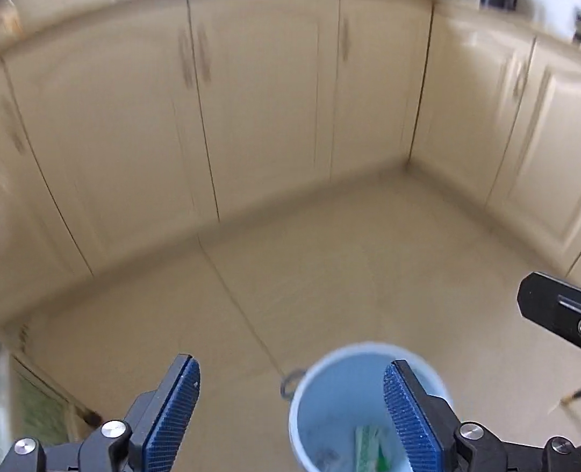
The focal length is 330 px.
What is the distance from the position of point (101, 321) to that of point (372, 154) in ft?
2.912

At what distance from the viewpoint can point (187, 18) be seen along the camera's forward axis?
1.832 feet

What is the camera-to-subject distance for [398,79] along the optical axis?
2.983 feet

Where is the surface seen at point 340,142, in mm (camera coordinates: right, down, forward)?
(141, -268, 940)

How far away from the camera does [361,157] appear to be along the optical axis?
101.4cm

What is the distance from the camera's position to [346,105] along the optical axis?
0.876 metres

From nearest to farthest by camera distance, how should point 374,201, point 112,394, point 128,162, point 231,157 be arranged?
point 112,394
point 128,162
point 231,157
point 374,201

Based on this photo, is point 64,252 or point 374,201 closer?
point 64,252

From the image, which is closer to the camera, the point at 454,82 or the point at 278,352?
the point at 278,352

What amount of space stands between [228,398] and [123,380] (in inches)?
8.35

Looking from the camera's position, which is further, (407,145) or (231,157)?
(407,145)

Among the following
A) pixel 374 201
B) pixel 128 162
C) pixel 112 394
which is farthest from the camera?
pixel 374 201

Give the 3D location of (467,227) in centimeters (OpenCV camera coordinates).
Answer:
(50.2, -3.6, 87.8)

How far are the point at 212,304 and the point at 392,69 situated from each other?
80.3 centimetres

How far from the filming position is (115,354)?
0.590 m

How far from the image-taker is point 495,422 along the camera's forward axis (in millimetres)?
456

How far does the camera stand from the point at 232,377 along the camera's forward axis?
0.558 m

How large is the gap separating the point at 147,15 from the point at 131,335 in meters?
0.647

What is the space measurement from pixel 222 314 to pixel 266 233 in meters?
0.262

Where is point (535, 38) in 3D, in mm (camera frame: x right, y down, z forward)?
(613, -533, 584)

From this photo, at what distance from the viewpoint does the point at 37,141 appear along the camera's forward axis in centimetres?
51.9

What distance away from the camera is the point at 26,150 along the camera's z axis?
1.685 feet

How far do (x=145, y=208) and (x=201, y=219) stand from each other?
0.497 feet
